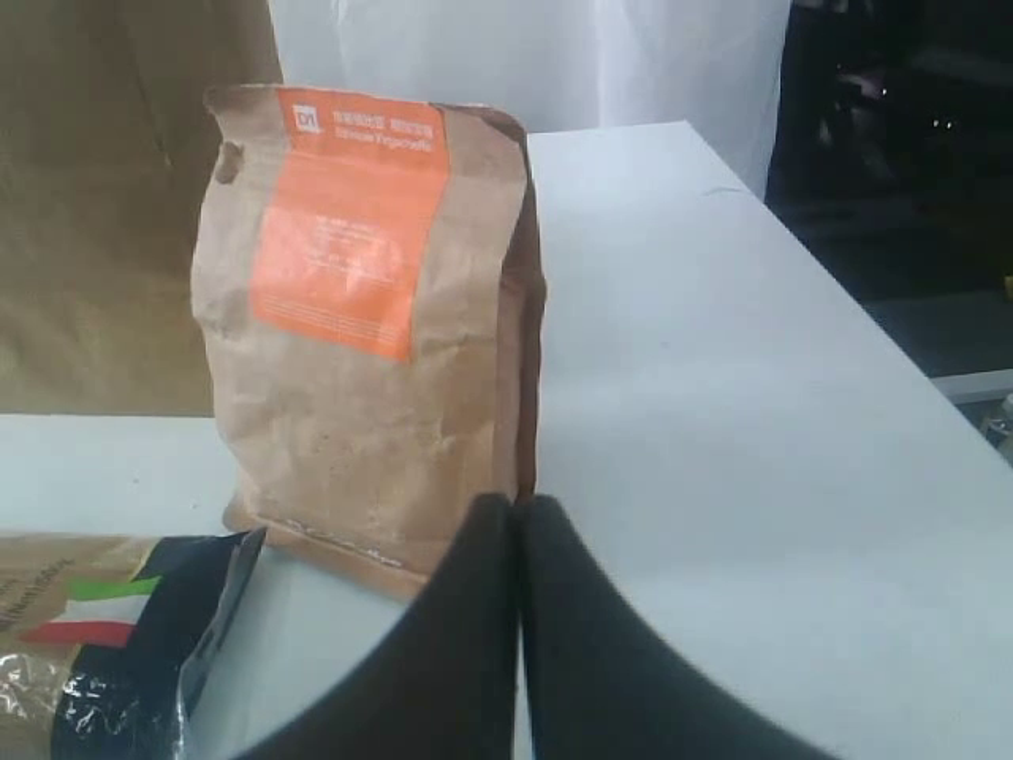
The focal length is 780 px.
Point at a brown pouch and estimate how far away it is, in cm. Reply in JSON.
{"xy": [371, 285], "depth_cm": 26.6}
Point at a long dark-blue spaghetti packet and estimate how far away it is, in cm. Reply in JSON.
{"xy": [114, 621], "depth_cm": 29.5}
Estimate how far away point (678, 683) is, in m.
0.070
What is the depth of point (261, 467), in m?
0.333
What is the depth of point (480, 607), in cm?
8.3
